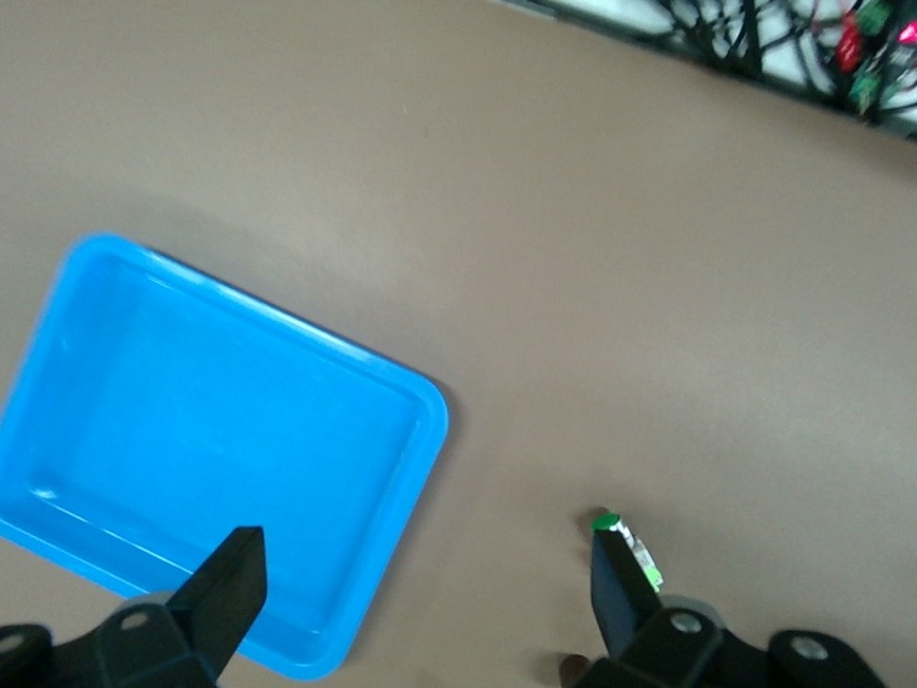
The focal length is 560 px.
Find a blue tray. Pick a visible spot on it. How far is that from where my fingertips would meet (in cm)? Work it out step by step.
Where the fingertips would meet: pixel (428, 560), depth: about 16.4 cm
Blue tray: pixel (179, 412), depth: about 46.4 cm
Ahead = object depth - fingertip depth = 46.4 - 16.4 = 30.0 cm
Right of the fingertips: about -22.8 cm
Down from the fingertips: about -1.0 cm
Straight-line distance = sqrt(ahead^2 + right^2 + down^2) = sqrt(30.0^2 + (-22.8)^2 + (-1.0)^2) = 37.7 cm
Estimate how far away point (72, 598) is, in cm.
47.5
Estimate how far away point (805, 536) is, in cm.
44.3
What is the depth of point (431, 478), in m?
0.456
